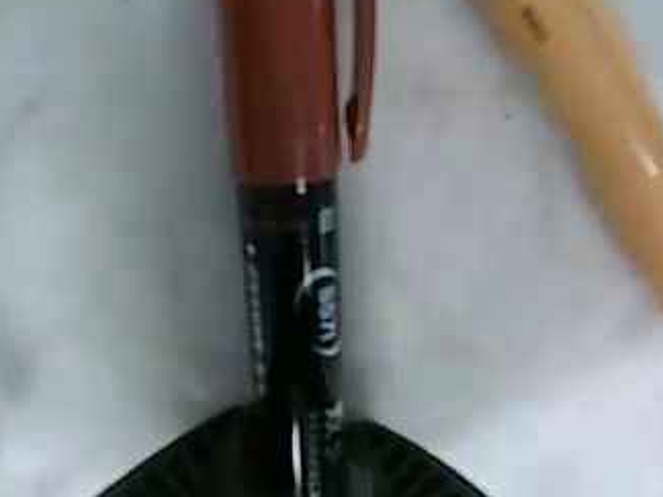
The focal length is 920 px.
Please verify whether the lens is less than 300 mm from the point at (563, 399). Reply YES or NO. YES
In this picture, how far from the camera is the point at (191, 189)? about 129 mm
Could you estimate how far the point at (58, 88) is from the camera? about 122 mm
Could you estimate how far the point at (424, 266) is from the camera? about 134 mm
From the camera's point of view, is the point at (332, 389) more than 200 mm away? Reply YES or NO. NO
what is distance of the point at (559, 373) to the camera about 142 mm
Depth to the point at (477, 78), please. about 127 mm
